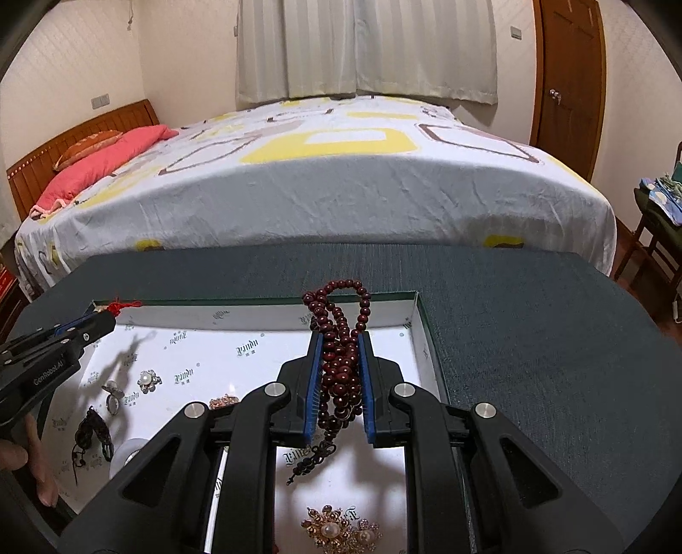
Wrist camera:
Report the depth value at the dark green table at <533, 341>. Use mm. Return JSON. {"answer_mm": 179}
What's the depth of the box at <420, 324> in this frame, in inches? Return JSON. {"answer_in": 6.6}
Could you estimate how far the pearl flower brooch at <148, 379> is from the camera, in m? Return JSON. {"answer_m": 0.163}
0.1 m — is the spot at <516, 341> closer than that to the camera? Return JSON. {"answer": false}
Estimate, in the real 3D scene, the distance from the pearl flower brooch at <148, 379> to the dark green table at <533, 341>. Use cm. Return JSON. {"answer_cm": 33.0}
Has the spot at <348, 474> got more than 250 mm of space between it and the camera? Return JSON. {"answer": false}
